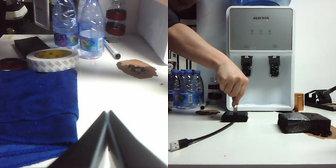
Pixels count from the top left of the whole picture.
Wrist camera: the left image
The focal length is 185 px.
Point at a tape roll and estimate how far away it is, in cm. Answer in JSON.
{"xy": [53, 59], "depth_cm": 38.6}
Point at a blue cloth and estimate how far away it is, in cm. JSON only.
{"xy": [21, 110], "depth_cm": 29.1}
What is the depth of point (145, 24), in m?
0.579
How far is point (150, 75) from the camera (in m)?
0.429
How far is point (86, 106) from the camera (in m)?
0.334
